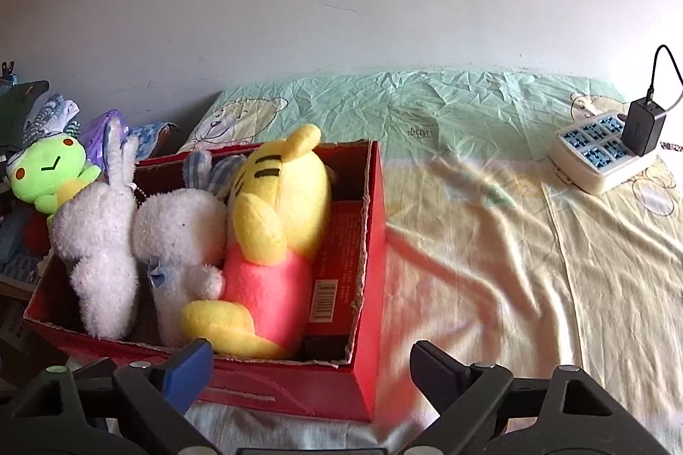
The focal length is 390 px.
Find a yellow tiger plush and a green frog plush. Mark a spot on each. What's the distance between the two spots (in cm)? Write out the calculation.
Yellow tiger plush: pixel (278, 225), depth ~ 23.5 cm
Green frog plush: pixel (48, 168), depth ~ 48.1 cm
Gap in the image plane ~ 40.0 cm
Depth gap = 48.1 - 23.5 = 24.6 cm
Straight-line distance = sqrt(gap in the image plane**2 + depth gap**2) = sqrt(40.0**2 + 24.6**2) = 47.0 cm
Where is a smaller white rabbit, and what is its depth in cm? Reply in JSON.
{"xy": [175, 235], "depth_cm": 24.8}
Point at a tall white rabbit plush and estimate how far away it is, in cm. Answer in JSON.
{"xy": [100, 246], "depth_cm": 23.9}
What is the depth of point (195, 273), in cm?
25.4
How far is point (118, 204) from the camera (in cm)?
25.2
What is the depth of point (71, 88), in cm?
74.6
